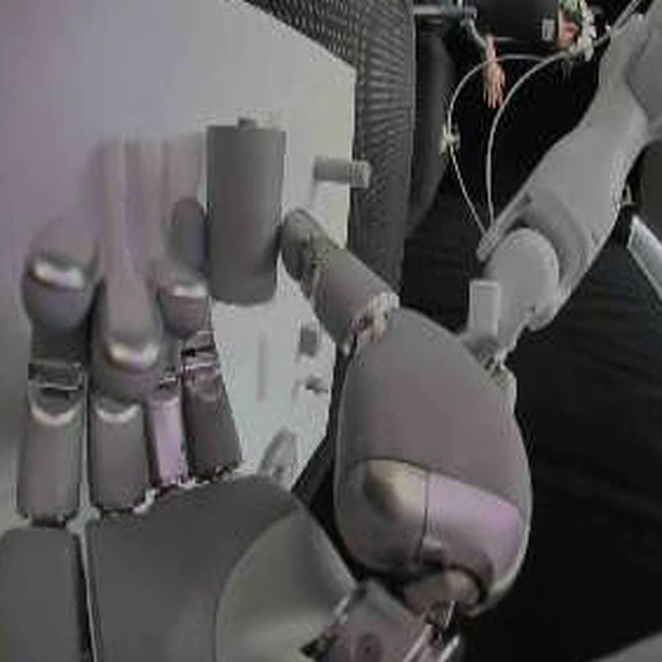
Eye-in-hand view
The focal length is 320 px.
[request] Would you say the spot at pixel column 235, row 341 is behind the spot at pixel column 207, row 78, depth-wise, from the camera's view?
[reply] yes
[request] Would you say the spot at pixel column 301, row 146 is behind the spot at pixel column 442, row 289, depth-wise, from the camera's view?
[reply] no
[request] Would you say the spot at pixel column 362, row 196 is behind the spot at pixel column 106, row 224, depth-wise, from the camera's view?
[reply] yes
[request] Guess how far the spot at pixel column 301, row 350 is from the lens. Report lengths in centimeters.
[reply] 27.9
